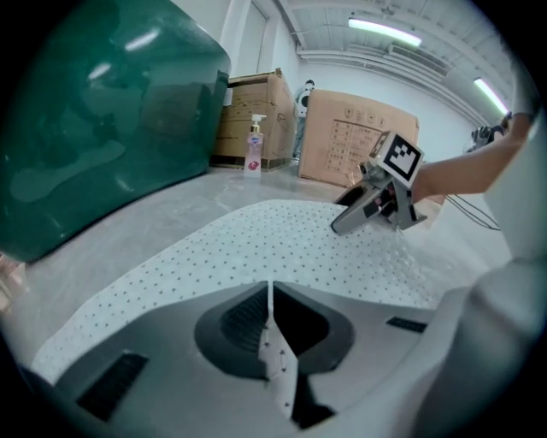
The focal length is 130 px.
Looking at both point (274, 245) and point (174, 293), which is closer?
point (174, 293)

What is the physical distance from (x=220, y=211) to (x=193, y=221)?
5.8 cm

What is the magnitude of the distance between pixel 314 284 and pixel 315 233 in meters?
0.091

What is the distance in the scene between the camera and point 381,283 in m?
0.125

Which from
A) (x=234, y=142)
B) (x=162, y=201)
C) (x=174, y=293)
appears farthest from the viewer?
(x=234, y=142)

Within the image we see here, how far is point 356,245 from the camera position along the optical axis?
184 millimetres

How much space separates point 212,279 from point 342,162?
662 mm

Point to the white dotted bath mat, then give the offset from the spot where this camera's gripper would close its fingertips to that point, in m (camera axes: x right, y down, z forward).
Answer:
(256,239), offset (-0.032, -0.023, 0.074)

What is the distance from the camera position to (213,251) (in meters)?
0.154

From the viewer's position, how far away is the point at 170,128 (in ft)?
0.873

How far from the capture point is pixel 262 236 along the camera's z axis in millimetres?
190

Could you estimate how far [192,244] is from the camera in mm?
159

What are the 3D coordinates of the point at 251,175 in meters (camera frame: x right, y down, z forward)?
(-0.091, -0.182, 0.522)

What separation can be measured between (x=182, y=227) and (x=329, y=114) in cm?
68.6

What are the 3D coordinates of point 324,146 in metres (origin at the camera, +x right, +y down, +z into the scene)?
(0.239, -0.340, 0.536)

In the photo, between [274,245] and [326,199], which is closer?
[274,245]

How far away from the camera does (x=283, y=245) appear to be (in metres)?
0.179

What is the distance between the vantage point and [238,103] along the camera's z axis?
52.8 centimetres
